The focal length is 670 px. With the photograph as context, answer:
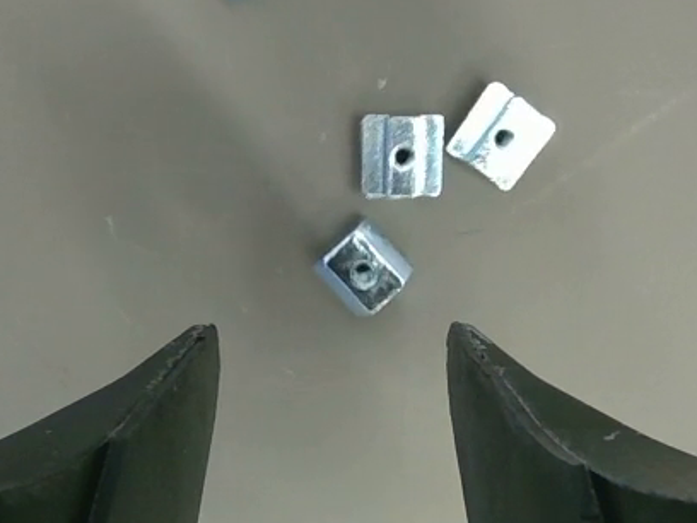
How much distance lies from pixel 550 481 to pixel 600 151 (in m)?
0.113

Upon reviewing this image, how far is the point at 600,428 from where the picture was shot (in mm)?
90

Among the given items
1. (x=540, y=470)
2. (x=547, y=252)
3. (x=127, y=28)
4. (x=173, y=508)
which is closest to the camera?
(x=540, y=470)

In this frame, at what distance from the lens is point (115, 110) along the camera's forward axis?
0.159 m

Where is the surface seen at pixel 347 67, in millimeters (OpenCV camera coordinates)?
(0, -47, 160)

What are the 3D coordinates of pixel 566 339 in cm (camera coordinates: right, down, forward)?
(5.9, 2.1, 18.4)

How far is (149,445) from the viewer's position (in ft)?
0.313

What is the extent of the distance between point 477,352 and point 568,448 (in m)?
0.044

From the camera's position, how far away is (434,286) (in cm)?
17.7

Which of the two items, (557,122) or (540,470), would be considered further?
(557,122)

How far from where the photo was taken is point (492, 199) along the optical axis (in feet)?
0.563

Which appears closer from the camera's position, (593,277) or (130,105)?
(130,105)

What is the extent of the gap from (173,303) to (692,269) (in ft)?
0.454

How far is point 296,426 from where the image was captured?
0.609 ft

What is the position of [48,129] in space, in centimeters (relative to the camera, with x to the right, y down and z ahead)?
(-7.3, -3.2, 15.9)

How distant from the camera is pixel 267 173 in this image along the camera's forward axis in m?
0.166

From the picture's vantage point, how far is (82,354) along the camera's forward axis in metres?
0.175

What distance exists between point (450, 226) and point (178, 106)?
2.92 inches

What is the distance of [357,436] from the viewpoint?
0.616 ft

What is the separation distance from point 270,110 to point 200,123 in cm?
1.7

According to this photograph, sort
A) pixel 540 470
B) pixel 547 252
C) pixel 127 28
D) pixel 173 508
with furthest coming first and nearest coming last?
1. pixel 547 252
2. pixel 127 28
3. pixel 173 508
4. pixel 540 470

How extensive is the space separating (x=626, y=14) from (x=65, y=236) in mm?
148
